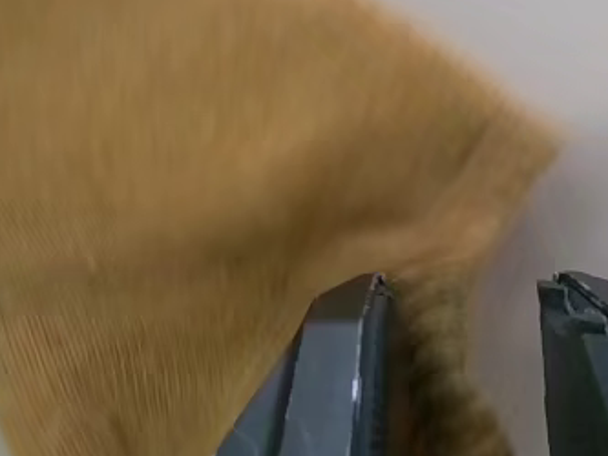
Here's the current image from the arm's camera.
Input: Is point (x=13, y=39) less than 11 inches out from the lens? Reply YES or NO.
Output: YES
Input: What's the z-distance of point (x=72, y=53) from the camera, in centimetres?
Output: 11.3 centimetres
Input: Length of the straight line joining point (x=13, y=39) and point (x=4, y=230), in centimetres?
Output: 3.1 centimetres
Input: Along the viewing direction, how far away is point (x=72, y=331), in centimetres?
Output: 9.9 centimetres
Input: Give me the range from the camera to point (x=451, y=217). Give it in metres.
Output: 0.103 metres
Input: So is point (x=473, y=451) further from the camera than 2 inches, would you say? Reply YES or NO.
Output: YES
